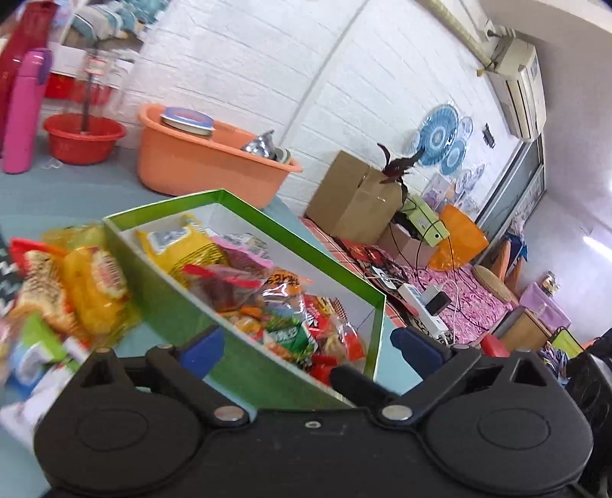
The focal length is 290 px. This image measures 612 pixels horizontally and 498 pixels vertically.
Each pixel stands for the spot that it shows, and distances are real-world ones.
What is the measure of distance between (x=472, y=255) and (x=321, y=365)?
1267 millimetres

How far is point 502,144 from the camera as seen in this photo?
1.45 meters

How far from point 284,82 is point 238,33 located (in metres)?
0.19

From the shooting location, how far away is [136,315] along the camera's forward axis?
0.21 metres

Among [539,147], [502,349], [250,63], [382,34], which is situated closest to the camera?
[250,63]

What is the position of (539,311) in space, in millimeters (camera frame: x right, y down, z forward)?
(2104, 449, 2005)

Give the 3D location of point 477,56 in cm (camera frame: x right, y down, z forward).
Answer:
(70.6, -88.7, 82.8)

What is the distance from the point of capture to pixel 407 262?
1006 millimetres

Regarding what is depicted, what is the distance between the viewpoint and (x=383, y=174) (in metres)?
0.86

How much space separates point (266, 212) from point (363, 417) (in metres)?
0.56

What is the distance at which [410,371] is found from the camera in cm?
37.5

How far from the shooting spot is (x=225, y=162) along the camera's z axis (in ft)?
1.39

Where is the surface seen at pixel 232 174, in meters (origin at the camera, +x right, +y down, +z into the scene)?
(-0.136, -0.149, 0.450)

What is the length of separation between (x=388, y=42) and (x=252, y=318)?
879mm

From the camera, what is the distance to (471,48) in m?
0.78

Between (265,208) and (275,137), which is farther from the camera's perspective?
(275,137)

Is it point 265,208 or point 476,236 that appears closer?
point 265,208

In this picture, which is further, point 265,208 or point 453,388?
point 265,208

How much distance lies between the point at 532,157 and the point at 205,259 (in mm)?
2759

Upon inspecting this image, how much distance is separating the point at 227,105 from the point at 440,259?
42.92 inches

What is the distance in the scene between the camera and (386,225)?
1015mm

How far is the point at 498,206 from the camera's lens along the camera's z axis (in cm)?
202.7

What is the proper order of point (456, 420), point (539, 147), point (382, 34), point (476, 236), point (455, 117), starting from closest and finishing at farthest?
1. point (456, 420)
2. point (382, 34)
3. point (455, 117)
4. point (476, 236)
5. point (539, 147)
